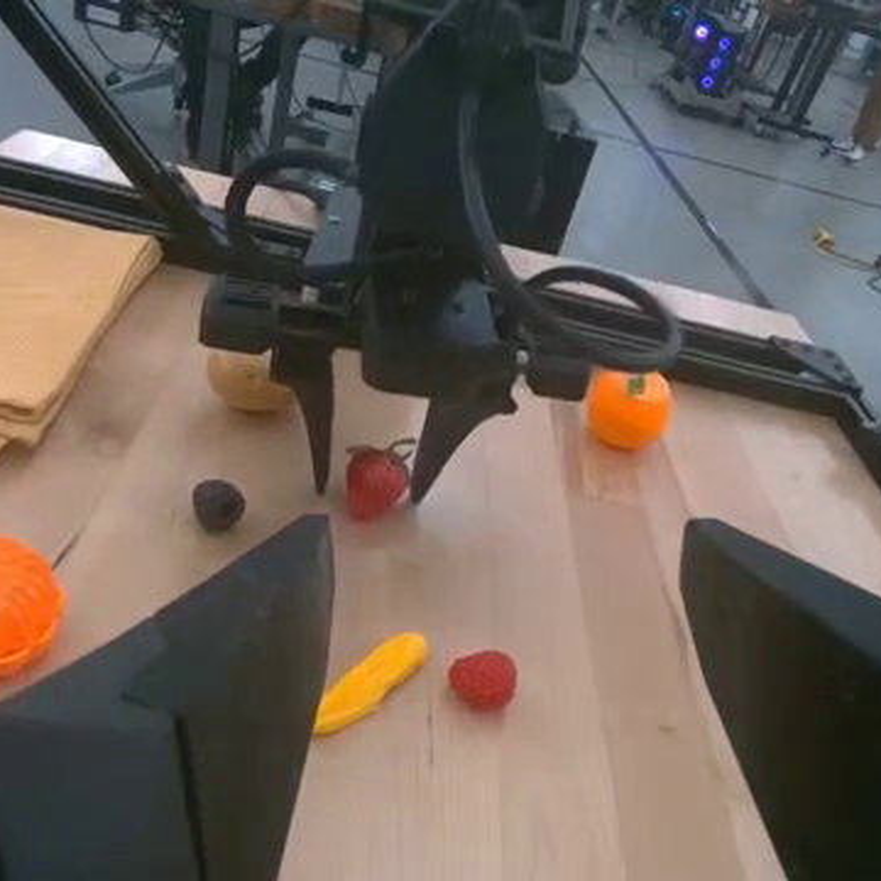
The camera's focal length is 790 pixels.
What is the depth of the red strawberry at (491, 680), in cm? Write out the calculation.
True span ≈ 2.7 cm
Opposite edges: (449, 680), (515, 680)
Span in the image = 515 - 449 = 66 px
Depth = focal length · true span / span in the image = 790 · 2.7 / 66 = 32.3 cm
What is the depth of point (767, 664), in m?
0.084
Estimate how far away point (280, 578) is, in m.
0.085
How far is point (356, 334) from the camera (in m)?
0.348
